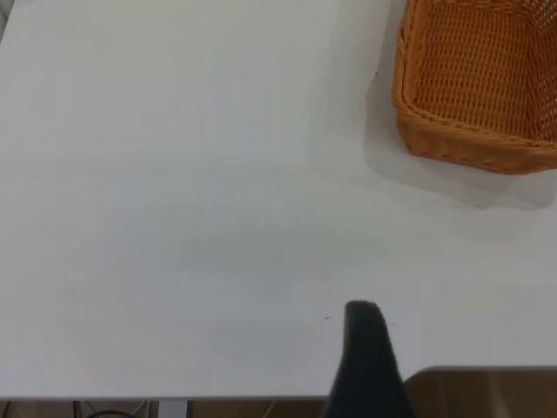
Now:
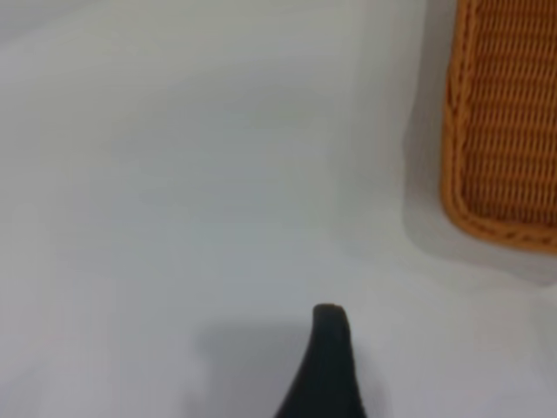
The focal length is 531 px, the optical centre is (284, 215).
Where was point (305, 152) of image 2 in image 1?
[283, 97]
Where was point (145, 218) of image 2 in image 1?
[139, 132]
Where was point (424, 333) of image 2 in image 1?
[376, 238]
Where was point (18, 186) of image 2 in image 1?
[30, 100]
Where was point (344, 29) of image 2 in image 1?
[322, 16]
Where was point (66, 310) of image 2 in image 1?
[56, 197]
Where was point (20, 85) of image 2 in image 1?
[47, 29]
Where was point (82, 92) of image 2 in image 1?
[99, 38]
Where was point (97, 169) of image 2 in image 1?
[103, 93]
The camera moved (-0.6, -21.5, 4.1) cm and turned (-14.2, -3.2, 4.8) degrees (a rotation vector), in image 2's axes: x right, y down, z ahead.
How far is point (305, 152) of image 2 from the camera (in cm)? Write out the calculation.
Match in image 1: (283, 97)
Lens distortion: small
With the camera's turn undone = (283, 97) rotated by (14.2, 3.2, -4.8) degrees = (297, -53)
Parallax in y = -53 - 152 = -205 px
Pixels from centre = -53 - 215 = -268 px
Depth = (focal length * move down - pixels from centre * move ahead) / parallax = (531 * (-21.5) - (-268) * 4.1) / (-205) = (-11416.5 - (-1098.8)) / (-205) = -10317.7 / (-205) = 50.3 cm
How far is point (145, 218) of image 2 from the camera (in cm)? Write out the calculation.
Match in image 1: (139, 132)
Lens distortion: small
With the camera's turn undone = (139, 132) rotated by (14.2, 3.2, -4.8) degrees = (149, 4)
Parallax in y = 4 - 218 = -214 px
Pixels from centre = 4 - 215 = -211 px
Depth = (focal length * move down - pixels from centre * move ahead) / parallax = (531 * (-21.5) - (-211) * 4.1) / (-214) = (-11416.5 - (-865.1)) / (-214) = -10551.4 / (-214) = 49.3 cm
